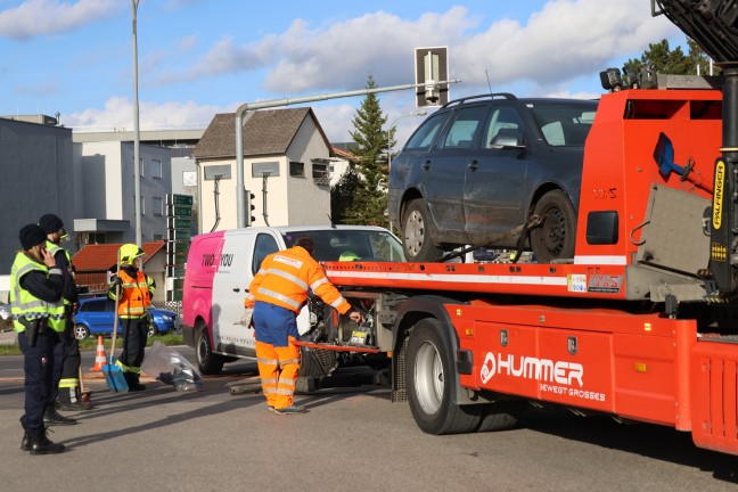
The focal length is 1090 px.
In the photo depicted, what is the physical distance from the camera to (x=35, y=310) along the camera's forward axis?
884 centimetres

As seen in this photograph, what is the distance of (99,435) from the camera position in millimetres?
9469

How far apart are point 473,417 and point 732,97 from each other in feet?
12.1

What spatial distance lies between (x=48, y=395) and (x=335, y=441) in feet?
7.58

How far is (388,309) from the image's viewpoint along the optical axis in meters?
10.1

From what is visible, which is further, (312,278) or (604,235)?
(312,278)

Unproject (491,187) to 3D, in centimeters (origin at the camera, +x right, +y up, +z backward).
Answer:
(103, 49, -920)

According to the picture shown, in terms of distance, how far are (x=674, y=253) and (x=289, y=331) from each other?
517 cm

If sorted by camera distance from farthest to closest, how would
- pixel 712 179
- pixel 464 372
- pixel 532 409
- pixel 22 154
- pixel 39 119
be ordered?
pixel 39 119 → pixel 22 154 → pixel 532 409 → pixel 464 372 → pixel 712 179

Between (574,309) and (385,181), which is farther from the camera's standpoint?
(385,181)

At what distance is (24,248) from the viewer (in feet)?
29.4

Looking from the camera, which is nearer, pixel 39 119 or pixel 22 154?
pixel 22 154

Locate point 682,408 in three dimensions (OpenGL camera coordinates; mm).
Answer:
(1837, -950, -6395)

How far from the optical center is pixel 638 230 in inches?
265

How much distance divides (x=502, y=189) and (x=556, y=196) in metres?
0.90

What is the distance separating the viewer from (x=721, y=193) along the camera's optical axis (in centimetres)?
625

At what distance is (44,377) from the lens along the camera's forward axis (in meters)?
8.62

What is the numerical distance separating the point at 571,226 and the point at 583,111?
1.76 meters

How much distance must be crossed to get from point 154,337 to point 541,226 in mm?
23904

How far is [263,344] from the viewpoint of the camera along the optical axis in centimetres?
1105

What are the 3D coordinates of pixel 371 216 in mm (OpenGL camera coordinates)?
(170, 1730, -65062)

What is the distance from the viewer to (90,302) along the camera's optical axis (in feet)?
117

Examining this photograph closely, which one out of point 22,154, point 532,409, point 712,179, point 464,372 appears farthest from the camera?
point 22,154
